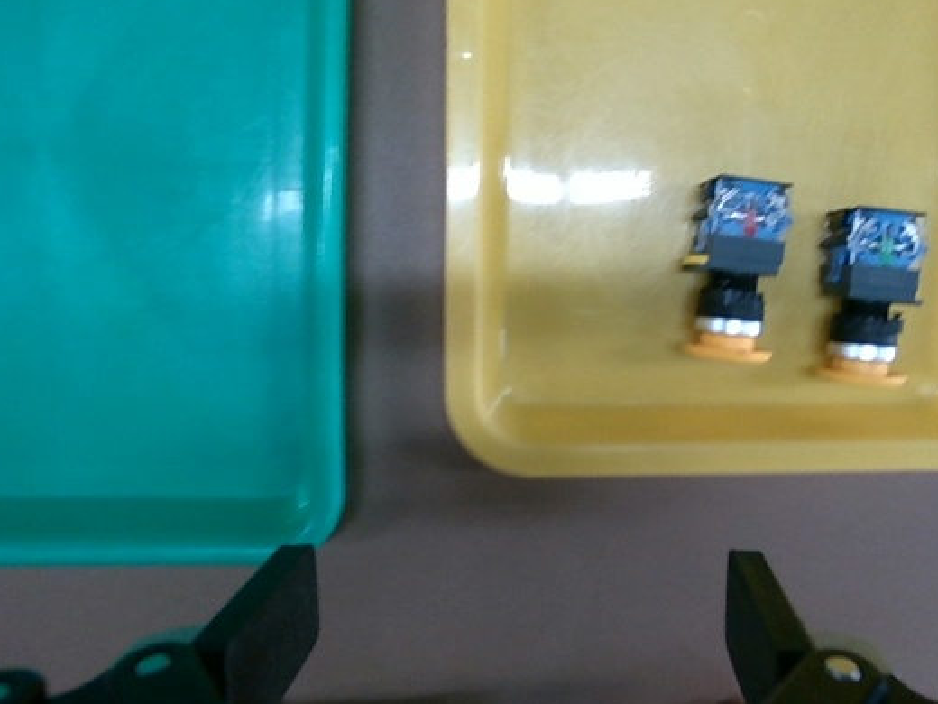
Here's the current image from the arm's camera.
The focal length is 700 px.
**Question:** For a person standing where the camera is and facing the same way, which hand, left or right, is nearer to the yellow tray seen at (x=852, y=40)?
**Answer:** right

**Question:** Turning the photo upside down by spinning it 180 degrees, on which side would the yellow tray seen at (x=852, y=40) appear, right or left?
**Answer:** left

